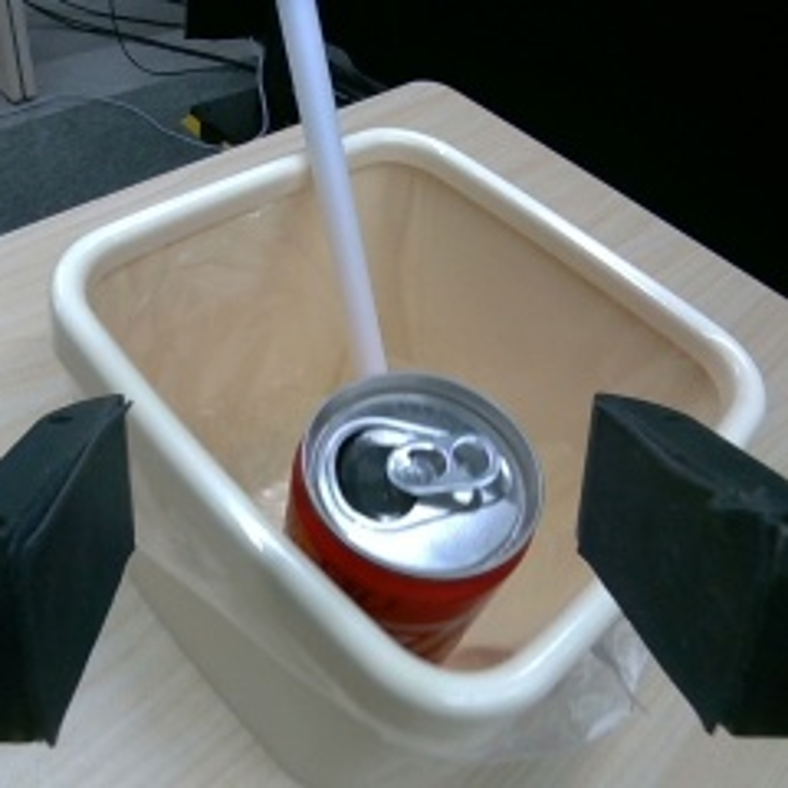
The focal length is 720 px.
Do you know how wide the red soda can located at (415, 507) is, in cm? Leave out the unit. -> 5.3
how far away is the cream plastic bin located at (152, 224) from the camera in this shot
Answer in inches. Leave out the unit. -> 7.9
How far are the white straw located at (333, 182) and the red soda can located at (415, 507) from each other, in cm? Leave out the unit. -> 12.0
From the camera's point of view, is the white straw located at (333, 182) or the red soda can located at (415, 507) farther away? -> white straw
